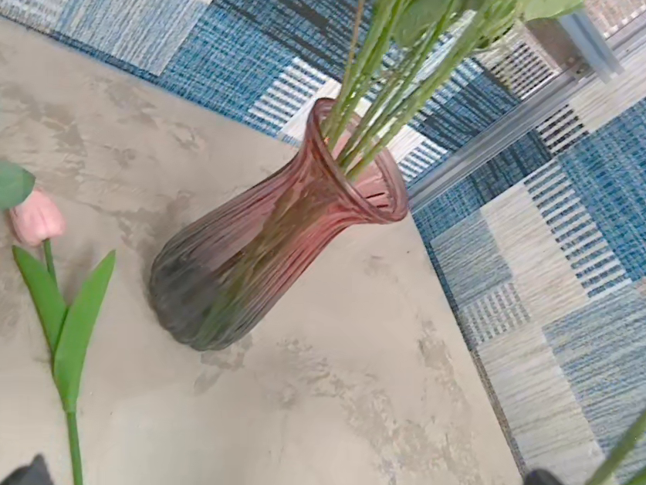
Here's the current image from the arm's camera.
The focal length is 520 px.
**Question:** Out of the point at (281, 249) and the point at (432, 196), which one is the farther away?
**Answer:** point at (432, 196)

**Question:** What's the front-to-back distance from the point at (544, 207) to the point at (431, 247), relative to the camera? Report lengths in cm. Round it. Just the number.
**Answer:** 14

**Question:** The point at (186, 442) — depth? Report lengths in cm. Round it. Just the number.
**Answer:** 40

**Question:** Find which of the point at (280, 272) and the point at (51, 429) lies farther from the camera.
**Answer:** point at (280, 272)

